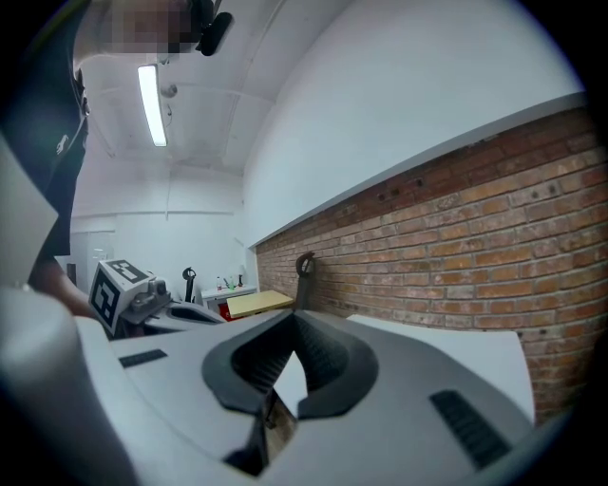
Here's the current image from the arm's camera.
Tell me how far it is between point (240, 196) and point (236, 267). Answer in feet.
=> 4.3 feet
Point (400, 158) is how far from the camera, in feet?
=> 1.4 feet
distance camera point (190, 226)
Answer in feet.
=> 6.3 feet
